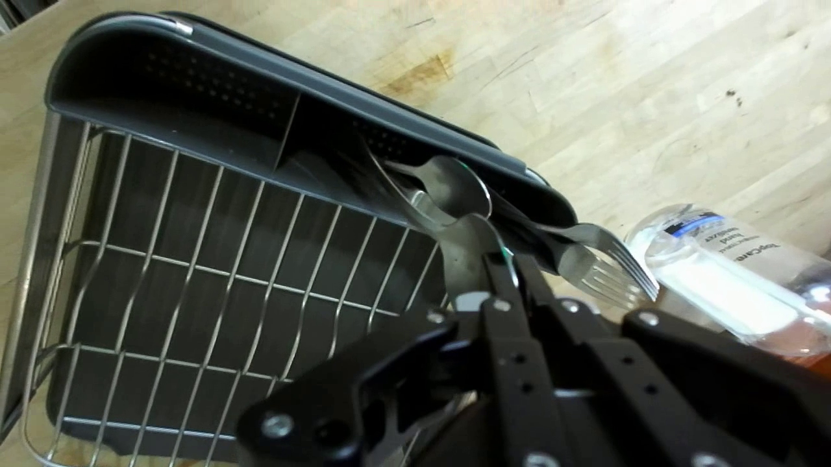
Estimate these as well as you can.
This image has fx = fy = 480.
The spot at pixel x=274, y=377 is 5 cm above the work surface.
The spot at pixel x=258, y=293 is 5 cm above the work surface.
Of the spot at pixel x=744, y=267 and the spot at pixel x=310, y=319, the spot at pixel x=744, y=267 is higher.
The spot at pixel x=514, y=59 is 0 cm above the work surface.
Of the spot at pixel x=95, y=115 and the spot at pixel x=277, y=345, the spot at pixel x=95, y=115 is higher.
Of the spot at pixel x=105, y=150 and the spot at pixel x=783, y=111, the spot at pixel x=783, y=111 is lower.
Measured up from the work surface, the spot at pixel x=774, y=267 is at 13 cm.
